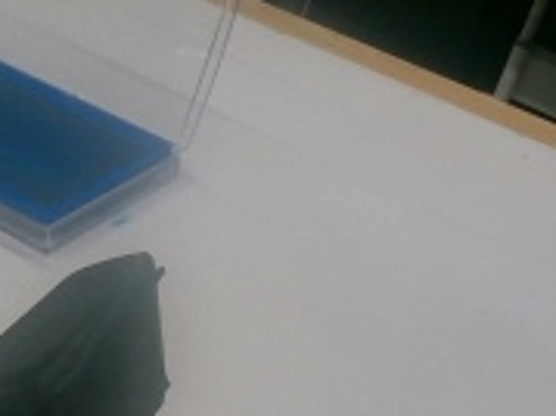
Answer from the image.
What's the spatial distance between point x=302, y=296 and point x=501, y=203? Measure in cm.
16.0cm.
Could you estimate how far point x=501, y=203 is from the camera? Measure in cm.
38.6cm.
Is point x=514, y=88 further away from the camera than point x=302, y=296? Reply YES or NO.
YES.
How far is point x=315, y=361 from where the picture was taken? Measure in cm.
25.7cm.
